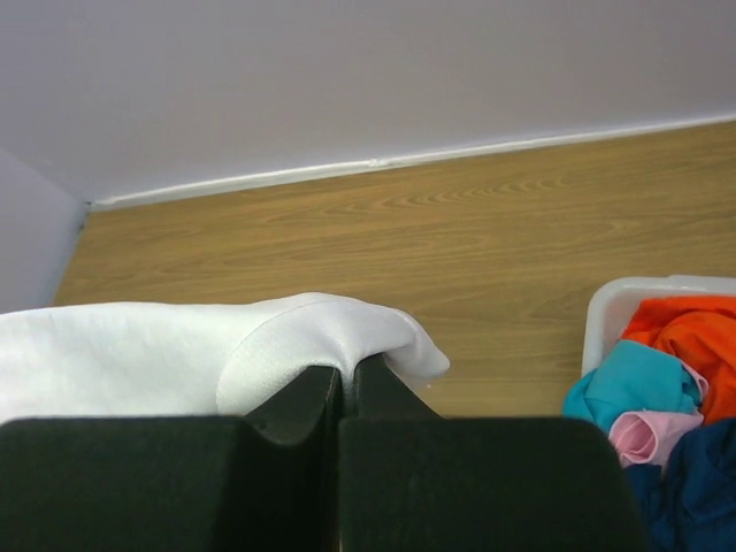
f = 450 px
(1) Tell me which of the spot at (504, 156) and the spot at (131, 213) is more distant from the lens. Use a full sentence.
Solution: Of the spot at (504, 156) and the spot at (131, 213), the more distant from the viewpoint is the spot at (131, 213).
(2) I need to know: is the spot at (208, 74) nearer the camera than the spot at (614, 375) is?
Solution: no
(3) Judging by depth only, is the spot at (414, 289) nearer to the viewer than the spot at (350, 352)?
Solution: no
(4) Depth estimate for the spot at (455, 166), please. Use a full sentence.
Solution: The distance from the camera to the spot at (455, 166) is 63.9 cm.
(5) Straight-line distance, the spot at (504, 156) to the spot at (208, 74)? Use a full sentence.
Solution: The distance of the spot at (504, 156) from the spot at (208, 74) is about 41.0 cm.
